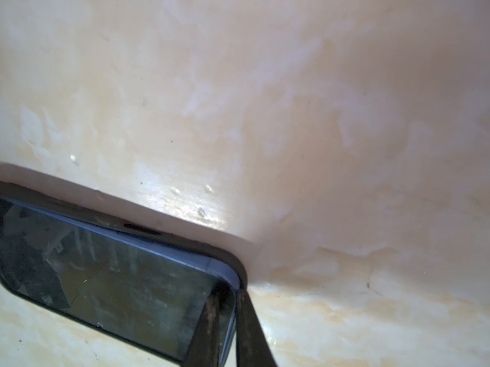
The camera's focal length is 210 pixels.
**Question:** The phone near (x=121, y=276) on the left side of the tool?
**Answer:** Yes.

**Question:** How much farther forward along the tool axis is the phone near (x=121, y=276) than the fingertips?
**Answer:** 0.010m.

